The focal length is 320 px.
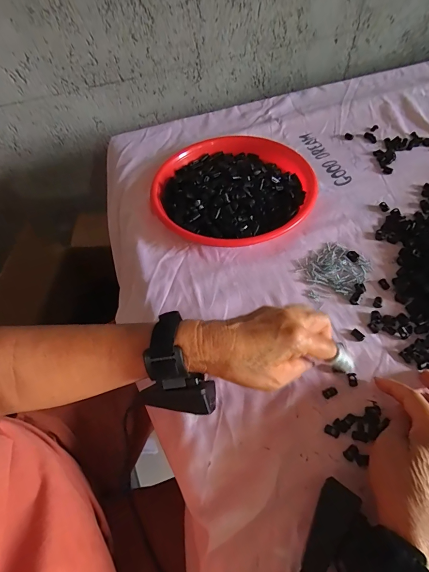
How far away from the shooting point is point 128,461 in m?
0.416

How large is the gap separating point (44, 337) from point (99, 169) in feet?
2.355

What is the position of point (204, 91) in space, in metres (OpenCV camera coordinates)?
(-0.027, -0.505, 0.835)

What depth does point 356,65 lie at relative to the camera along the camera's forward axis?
928 millimetres

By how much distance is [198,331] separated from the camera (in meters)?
0.291

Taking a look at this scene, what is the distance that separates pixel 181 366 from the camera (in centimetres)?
28.5

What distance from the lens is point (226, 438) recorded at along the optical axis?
0.329 meters

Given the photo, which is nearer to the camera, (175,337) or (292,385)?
(175,337)

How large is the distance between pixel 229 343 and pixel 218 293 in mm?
150

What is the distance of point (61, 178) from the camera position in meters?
0.888

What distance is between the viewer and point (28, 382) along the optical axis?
29.4 centimetres

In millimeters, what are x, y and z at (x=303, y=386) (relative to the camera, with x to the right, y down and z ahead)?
(97, 110, 352)

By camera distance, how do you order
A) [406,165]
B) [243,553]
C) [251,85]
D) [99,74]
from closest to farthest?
[243,553], [406,165], [99,74], [251,85]

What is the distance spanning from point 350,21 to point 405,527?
104.7cm

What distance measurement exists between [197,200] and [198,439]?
1.048 ft

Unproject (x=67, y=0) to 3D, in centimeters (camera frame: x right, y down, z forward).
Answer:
(-28.1, -54.8, 61.8)

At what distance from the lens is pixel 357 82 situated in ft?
2.322

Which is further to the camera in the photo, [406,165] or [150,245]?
[406,165]

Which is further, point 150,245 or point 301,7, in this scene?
point 301,7

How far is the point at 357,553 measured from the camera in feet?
0.776

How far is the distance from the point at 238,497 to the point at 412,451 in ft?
0.509

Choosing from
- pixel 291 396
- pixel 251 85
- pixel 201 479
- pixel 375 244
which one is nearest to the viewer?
pixel 201 479

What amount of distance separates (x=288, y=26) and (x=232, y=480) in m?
0.956
